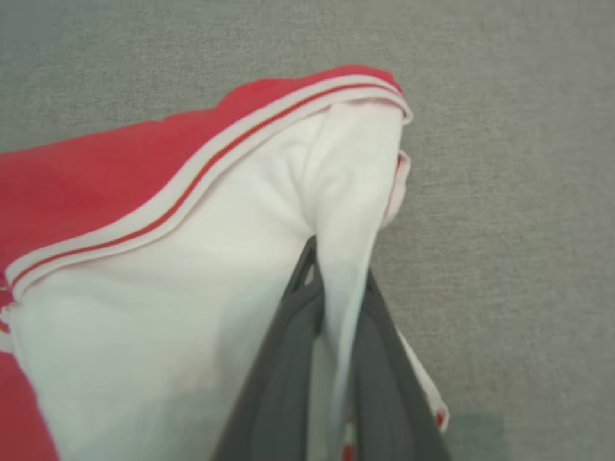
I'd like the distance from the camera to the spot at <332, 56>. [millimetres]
170 millimetres, roughly.
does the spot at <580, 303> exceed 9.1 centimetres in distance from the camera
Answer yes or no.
yes
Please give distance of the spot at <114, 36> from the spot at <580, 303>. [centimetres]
Approximately 28 centimetres.
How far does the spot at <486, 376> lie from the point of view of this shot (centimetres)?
The depth is 13 centimetres.
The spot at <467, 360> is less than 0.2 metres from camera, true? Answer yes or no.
yes
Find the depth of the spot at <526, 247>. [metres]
The spot at <526, 247> sits about 0.14 metres away.
